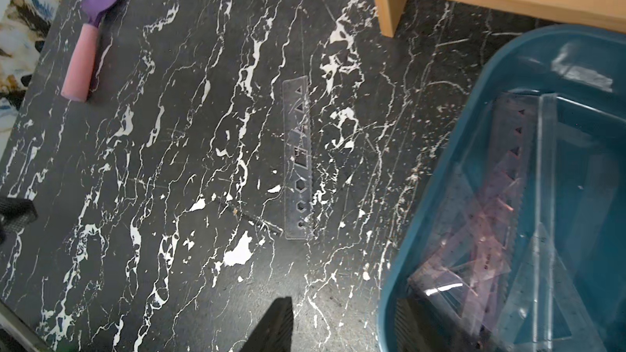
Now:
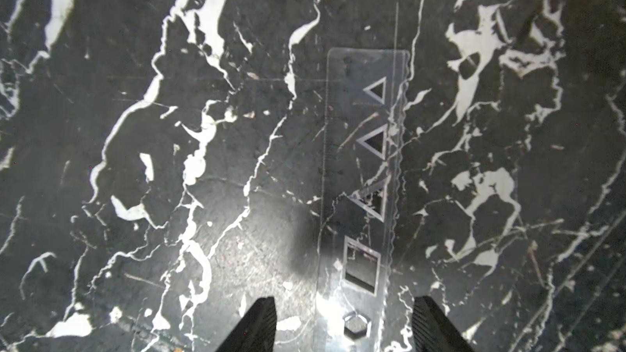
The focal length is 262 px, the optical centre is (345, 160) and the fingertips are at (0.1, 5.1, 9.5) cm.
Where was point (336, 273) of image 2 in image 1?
[291, 162]
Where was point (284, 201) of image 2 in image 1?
[272, 137]
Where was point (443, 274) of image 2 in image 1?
[333, 155]
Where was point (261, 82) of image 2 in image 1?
[263, 97]
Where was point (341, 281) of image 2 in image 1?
[294, 165]
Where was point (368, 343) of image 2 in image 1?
[307, 192]
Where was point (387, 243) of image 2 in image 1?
[309, 146]
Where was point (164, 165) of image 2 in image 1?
[233, 133]
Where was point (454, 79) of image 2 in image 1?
[325, 80]
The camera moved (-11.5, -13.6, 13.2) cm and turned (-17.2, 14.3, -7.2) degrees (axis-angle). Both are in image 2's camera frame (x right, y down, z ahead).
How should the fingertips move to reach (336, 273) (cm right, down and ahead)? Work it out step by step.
In image 1: (291, 162)
Lens distortion: small
Corrected for the turn = (291, 162) rotated by (17.2, -14.3, 7.2) degrees = (218, 65)
Shift in y = 65 − 273 = -208 px
Pixels from centre = 65 − 160 = -95 px
Depth = (focal length × move down − pixels from centre × move ahead) ÷ shift = (262 × (-13.6) − (-95) × 13.2) ÷ (-208) = (-3563.2 − (-1254)) ÷ (-208) = -2309.2 ÷ (-208) = 11.1 cm
Right of the camera ≈ -0.4 cm
Down from the camera ≈ 4.5 cm
From the fingertips = (right, down, depth) − fingertips = (-0.4, 4.5, 11.1) − (0.1, 5.1, 9.5) = (-0.5, -0.6, 1.6) cm
Is that point where the fingertips would close? no
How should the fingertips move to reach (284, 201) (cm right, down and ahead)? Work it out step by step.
In image 1: (272, 137)
Lens distortion: small
Corrected for the turn = (272, 137) rotated by (17.2, -14.3, 7.2) degrees = (194, 29)
Shift in y = 29 − 201 = -172 px
Pixels from centre = 29 − 160 = -131 px
Depth = (focal length × move down − pixels from centre × move ahead) ÷ shift = (262 × (-13.6) − (-131) × 13.2) ÷ (-172) = (-3563.2 − (-1729.2)) ÷ (-172) = -1834 ÷ (-172) = 10.7 cm
Right of the camera ≈ -2.5 cm
Down from the camera ≈ 1.5 cm
From the fingertips = (right, down, depth) − fingertips = (-2.5, 1.5, 10.7) − (0.1, 5.1, 9.5) = (-2.6, -3.6, 1.2) cm
Is that point where the fingertips would close? no
